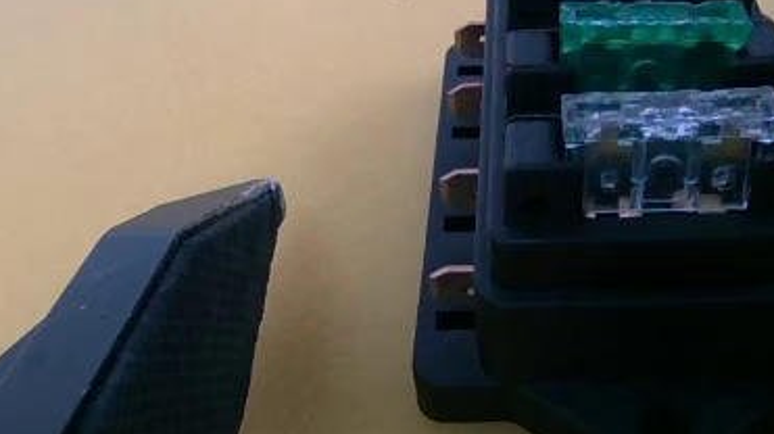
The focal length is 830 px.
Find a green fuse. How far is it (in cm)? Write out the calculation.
Pixel: (620, 46)
Edges: (562, 47), (743, 45)
Apparent size = √((743 - 562)² + (47 - 45)²) = 181 px
True size ≈ 2.2 cm
Distance from the camera = focal length × true size / apparent size = 830 × 2.2 / 181 = 10.1 cm
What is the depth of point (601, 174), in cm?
8.7
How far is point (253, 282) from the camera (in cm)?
9.5
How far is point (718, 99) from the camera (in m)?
0.091
